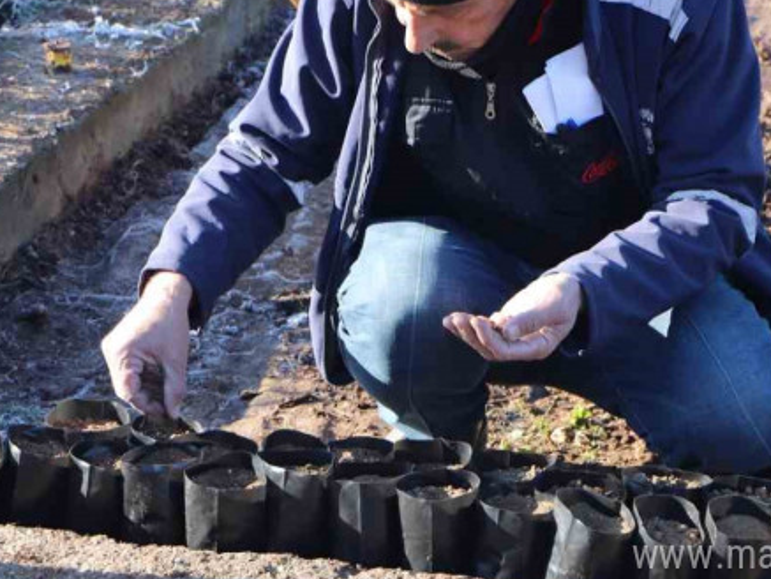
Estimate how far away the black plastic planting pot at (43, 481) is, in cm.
294.5
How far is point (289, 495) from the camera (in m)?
2.834
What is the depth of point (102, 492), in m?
2.919
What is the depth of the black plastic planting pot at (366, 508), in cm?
280.3
